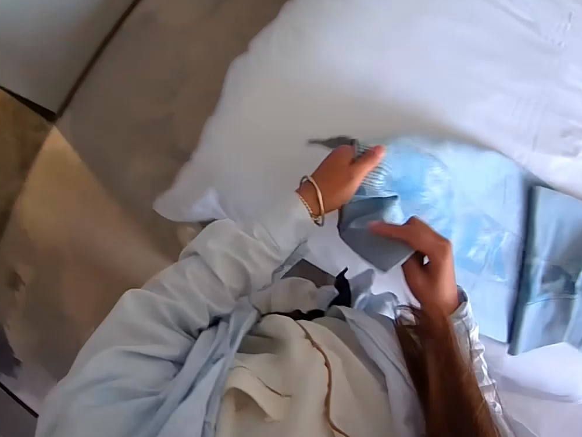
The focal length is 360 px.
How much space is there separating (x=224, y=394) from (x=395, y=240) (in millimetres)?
247

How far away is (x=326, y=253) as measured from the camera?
3.015 ft

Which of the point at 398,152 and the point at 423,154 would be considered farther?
the point at 423,154

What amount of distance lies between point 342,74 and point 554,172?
0.691 meters

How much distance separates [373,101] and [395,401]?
735 millimetres

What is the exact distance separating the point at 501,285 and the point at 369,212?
59.8 centimetres

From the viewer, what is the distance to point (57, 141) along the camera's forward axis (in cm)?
129.3

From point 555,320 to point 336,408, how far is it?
1002 mm

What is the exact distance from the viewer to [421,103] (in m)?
0.832

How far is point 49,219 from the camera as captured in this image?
129.0cm

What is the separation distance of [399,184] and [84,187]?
130.3cm

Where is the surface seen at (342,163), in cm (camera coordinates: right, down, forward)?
(6.0, -6.4, 40.7)

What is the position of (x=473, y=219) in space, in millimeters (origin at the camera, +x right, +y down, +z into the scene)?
(388, 2, 686)

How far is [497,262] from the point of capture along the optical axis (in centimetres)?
79.7

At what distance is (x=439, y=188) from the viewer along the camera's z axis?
21.33 inches

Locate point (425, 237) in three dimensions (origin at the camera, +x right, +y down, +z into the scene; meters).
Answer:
(0.145, 0.021, 0.366)

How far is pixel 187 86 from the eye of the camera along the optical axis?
137.9 cm

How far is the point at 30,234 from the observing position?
1.283 m

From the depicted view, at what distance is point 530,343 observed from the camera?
83.6 cm
